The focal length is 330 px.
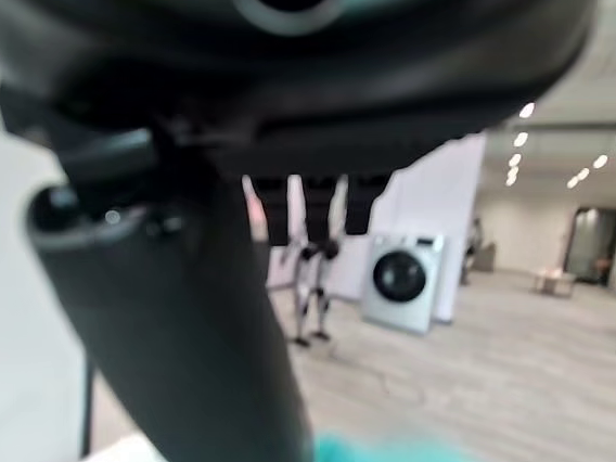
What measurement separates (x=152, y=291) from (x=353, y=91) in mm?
57

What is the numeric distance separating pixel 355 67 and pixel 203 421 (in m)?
0.097

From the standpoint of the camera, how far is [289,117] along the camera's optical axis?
5.8cm

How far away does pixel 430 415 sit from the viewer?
1.212 meters

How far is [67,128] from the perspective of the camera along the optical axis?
0.058m

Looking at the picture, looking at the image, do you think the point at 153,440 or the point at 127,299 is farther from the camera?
the point at 153,440

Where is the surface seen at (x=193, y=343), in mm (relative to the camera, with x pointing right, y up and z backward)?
(-28, -28, -80)

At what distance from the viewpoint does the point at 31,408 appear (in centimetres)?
22.8

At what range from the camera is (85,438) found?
0.263m

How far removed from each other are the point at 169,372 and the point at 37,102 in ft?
0.209

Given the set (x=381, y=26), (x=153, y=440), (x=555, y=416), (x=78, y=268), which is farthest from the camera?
(x=555, y=416)

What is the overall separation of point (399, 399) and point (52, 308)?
4.492 feet

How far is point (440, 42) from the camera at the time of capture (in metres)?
0.047

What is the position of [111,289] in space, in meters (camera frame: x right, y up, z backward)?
(-0.041, -0.012, -0.070)

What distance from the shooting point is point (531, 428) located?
1163 millimetres

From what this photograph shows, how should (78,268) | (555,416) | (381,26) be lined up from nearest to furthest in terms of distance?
(381,26) → (78,268) → (555,416)

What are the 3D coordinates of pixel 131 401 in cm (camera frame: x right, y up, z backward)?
(-4.7, -4.6, -8.8)

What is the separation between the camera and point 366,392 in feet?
4.405

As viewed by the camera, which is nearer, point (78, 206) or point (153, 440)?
point (78, 206)

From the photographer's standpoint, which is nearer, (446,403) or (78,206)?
(78,206)

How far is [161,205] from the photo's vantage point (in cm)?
6.5

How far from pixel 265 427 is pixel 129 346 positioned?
2.01 inches

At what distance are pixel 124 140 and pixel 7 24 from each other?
0.066 ft
